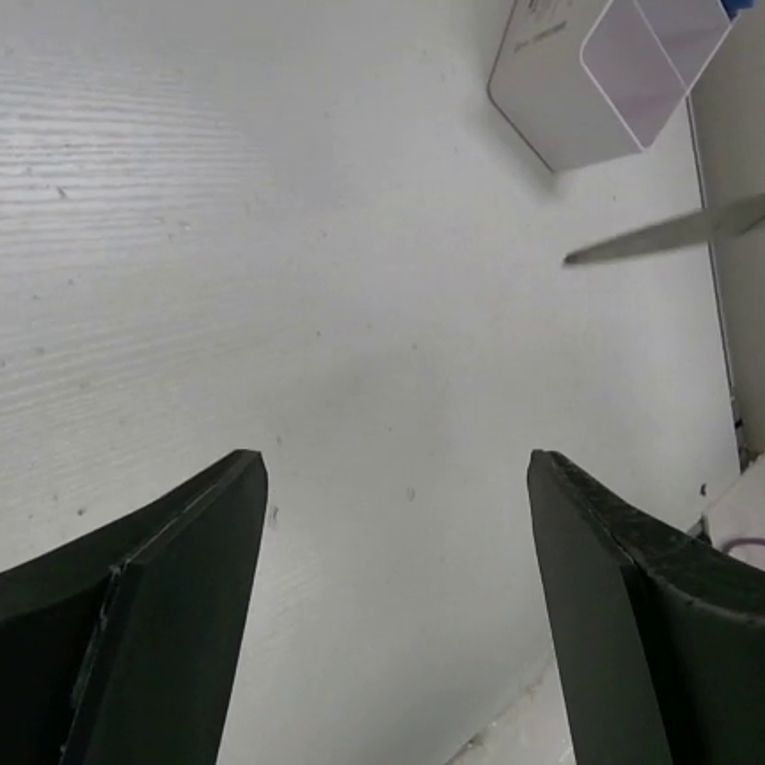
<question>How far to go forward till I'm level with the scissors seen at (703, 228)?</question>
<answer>around 0.159 m</answer>
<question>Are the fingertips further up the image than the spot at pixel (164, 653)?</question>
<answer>yes</answer>
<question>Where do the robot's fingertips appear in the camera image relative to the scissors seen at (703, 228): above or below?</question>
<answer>below</answer>
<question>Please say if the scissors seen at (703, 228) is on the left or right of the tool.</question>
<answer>right</answer>
